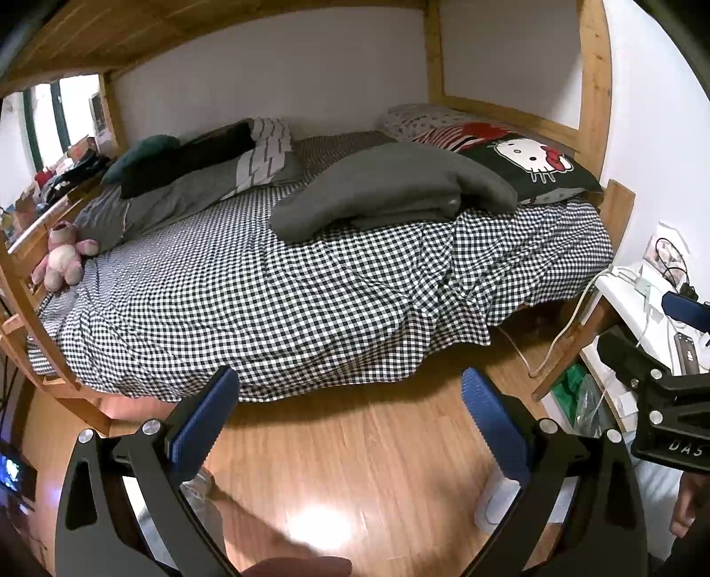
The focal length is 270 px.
[request] Locate the black-and-white checked bed and estimate the distance from the camera (centimetres). It may not be in the frame, in which case answer can't see it.
[reply] <266, 306>, 51.5 centimetres
[request] What's the as-the-crow-flies distance from the surface at <283, 182> to the surface at <355, 179> in centimetres?
[reply] About 46.8 centimetres.
[request] How far is the large grey garment at <391, 195> from me, looking through this camera in centimetres? It may not be in the frame, in which case answer can't see it.
[reply] About 50.8 centimetres.
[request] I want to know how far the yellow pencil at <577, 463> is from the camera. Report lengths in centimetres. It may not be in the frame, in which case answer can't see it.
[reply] can't see it
[request] How far from the camera would you say the surface at <158, 405> is in centimetres?
[reply] About 80.7 centimetres.
